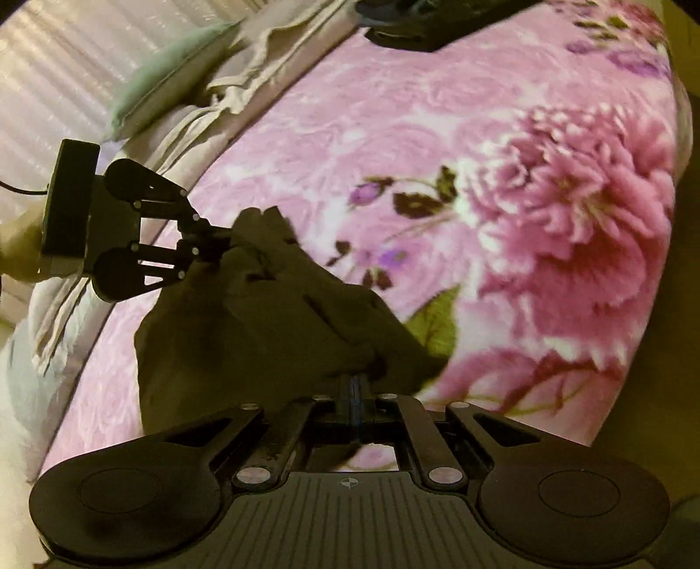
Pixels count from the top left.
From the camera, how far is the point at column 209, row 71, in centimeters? I'd estimate 57 centimeters.
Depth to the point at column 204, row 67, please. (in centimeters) 56 centimeters.
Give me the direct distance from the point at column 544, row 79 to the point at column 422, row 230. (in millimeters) I get 267 millimeters.
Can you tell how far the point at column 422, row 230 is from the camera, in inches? The depth is 10 inches.
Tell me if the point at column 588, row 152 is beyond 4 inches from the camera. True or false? true
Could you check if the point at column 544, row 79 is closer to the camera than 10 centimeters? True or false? false
